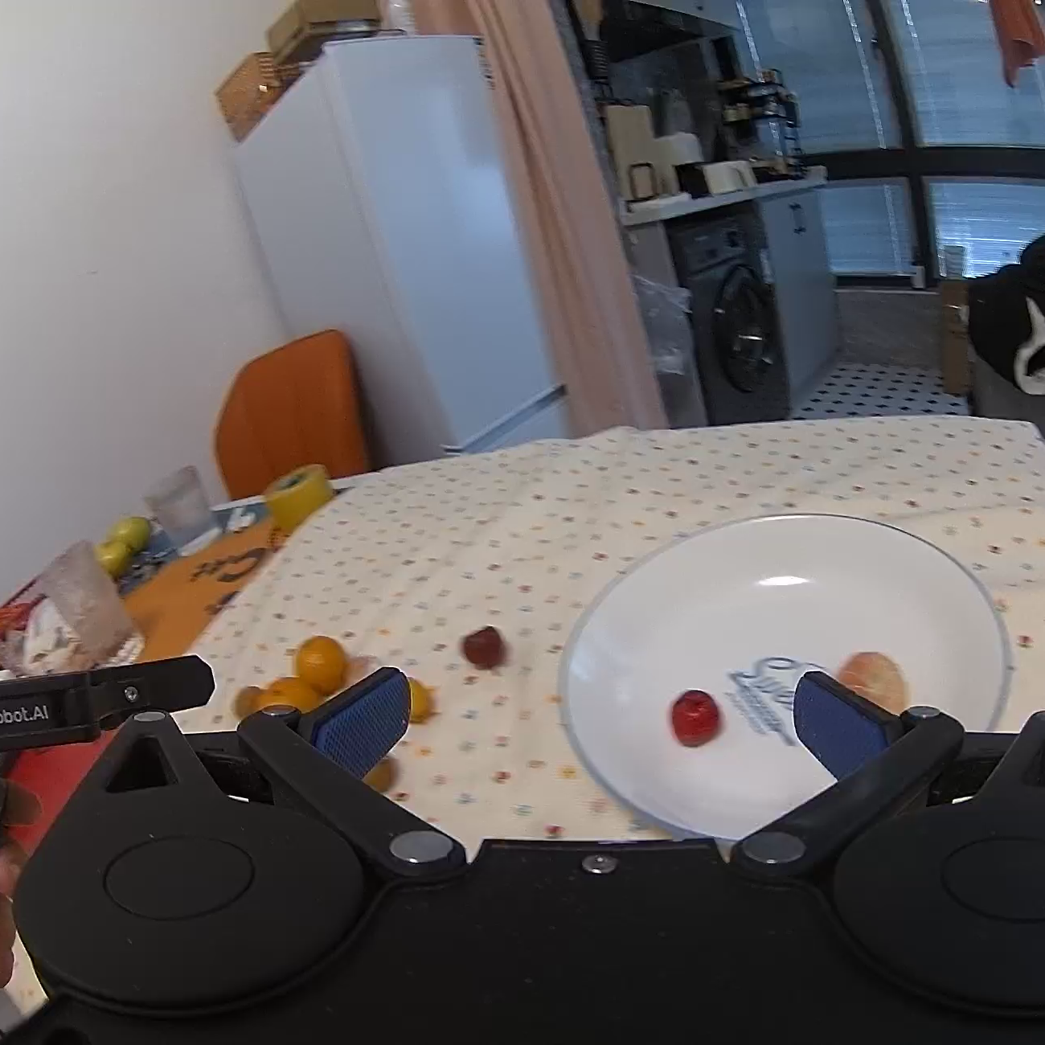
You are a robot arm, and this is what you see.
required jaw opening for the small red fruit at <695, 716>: 0.9 in
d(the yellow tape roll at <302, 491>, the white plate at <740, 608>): 19.6 in
